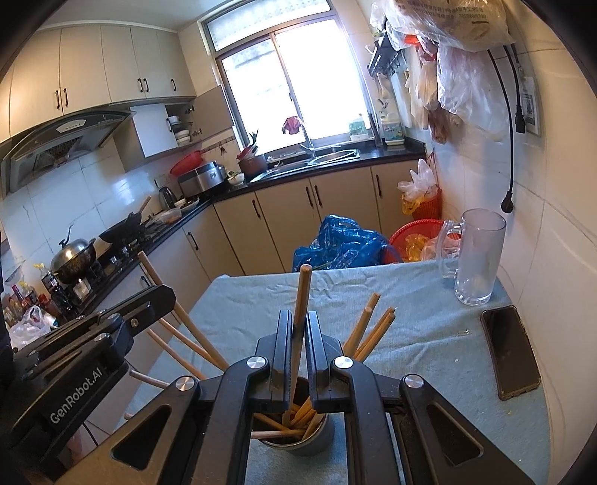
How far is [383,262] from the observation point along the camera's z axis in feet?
2.357

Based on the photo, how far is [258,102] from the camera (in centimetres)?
164.2

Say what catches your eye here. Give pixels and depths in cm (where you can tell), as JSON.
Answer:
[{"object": "blue bag", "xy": [343, 244], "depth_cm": 71.3}, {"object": "grey metal cup", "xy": [320, 434], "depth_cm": 17.4}, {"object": "clear glass mug", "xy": [476, 257]}, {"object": "black phone", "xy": [509, 351]}, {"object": "small pin", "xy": [464, 332], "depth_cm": 27.4}]

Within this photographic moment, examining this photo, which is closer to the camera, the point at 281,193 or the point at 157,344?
the point at 157,344

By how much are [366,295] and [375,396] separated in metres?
0.378

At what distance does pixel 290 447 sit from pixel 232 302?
398mm

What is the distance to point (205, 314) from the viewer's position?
19.97 inches

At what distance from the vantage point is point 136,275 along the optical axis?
3.016ft

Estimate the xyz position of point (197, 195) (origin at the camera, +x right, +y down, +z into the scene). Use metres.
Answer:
(-0.700, -0.453, 1.523)

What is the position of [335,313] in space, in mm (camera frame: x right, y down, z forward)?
(76, 102, 405)

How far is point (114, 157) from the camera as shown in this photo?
119.9 cm

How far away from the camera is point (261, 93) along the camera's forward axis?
1.596m

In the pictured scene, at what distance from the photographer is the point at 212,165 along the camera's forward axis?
1.503m

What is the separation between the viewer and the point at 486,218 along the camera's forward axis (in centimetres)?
27.0

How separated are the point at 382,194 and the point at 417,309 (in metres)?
1.039

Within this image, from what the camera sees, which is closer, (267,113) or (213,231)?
(213,231)

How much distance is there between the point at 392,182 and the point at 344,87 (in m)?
0.969

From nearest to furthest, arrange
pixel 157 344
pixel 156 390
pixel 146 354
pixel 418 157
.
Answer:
pixel 156 390, pixel 146 354, pixel 157 344, pixel 418 157
